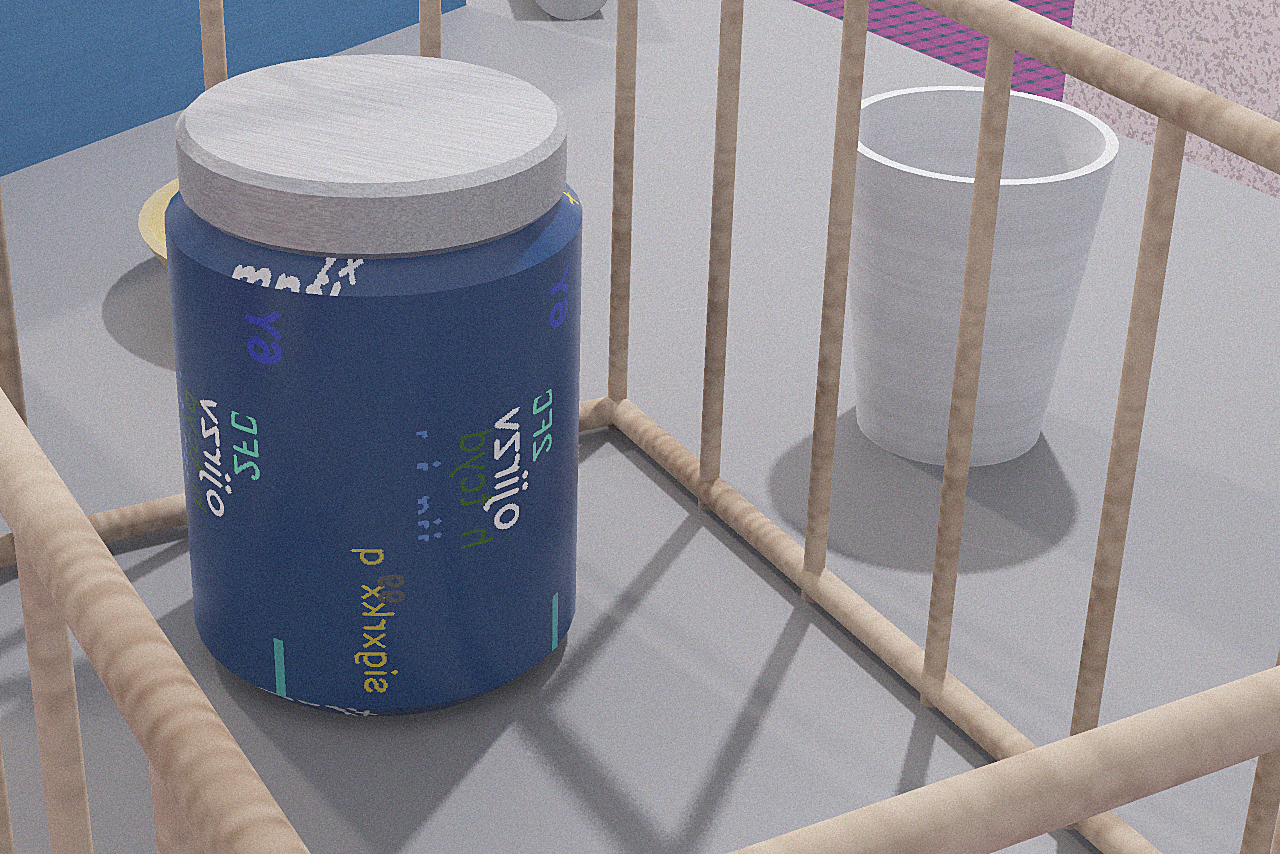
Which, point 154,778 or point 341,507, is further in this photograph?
point 341,507

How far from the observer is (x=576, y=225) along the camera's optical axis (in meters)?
0.440

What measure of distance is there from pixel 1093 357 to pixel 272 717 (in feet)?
0.878

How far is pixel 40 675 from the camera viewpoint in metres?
0.251

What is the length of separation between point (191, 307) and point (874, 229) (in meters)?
0.180

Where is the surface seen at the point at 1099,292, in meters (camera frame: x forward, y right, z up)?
(0.657, 0.134, 0.039)

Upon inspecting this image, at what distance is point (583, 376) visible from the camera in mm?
599

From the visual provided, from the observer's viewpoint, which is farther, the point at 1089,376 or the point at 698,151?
the point at 698,151

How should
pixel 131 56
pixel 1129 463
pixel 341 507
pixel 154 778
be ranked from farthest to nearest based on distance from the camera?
1. pixel 131 56
2. pixel 341 507
3. pixel 1129 463
4. pixel 154 778

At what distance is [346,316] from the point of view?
16.18 inches

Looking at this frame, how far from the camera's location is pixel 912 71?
828mm

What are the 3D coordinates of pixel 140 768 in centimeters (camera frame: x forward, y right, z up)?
(44.2, -9.8, -6.7)

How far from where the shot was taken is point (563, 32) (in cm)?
85.6

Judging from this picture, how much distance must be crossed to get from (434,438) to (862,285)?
0.160 meters

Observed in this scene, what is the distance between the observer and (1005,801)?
0.642ft

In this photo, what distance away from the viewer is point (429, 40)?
0.499 m

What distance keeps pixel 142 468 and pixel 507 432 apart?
14.9cm

